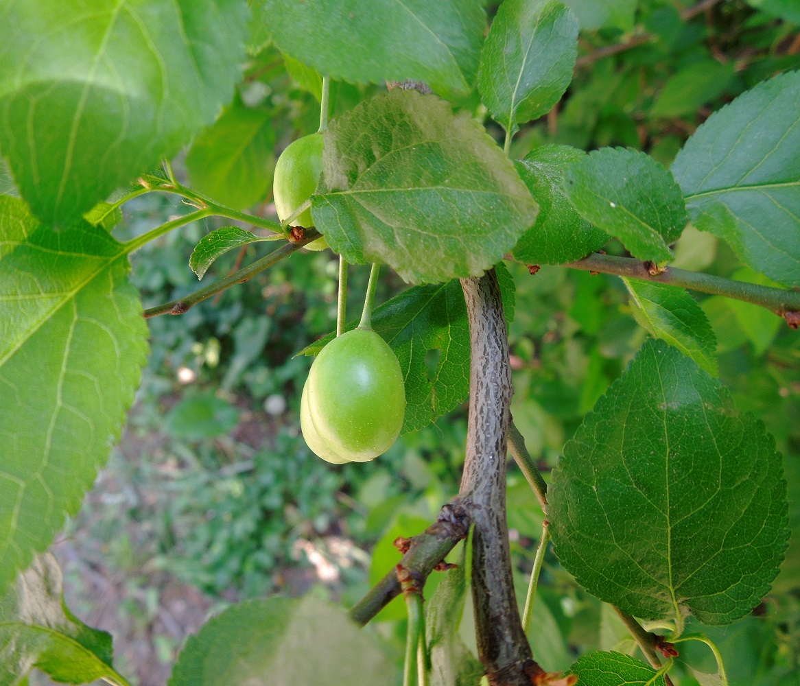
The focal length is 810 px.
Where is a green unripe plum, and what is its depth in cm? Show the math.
Location: (355, 397)
Opposite edges: (345, 459), (366, 328)
Size in the image = √((366 - 345)² + (459 - 328)²) = 133 px
Physical size ≈ 2.7 cm
Depth = focal length × physical size / size in the image = 810 × 2.7 / 133 = 16.4 cm
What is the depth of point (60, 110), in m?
0.12
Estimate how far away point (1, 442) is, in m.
0.13
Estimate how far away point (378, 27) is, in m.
0.14
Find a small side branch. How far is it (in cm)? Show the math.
Location: (232, 278)
Opposite edges: (145, 318), (318, 235)
Size in the image = √((318 - 145)² + (318 - 235)²) = 192 px
Physical size ≈ 3.6 cm
Depth = focal length × physical size / size in the image = 810 × 3.6 / 192 = 15.2 cm
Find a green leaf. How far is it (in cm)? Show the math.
Location: (669, 498)
Opposite edges: (643, 344), (700, 621)
Size in the image = √((700 - 643)² + (621 - 344)²) = 283 px
Physical size ≈ 5.1 cm
Depth = focal length × physical size / size in the image = 810 × 5.1 / 283 = 14.6 cm
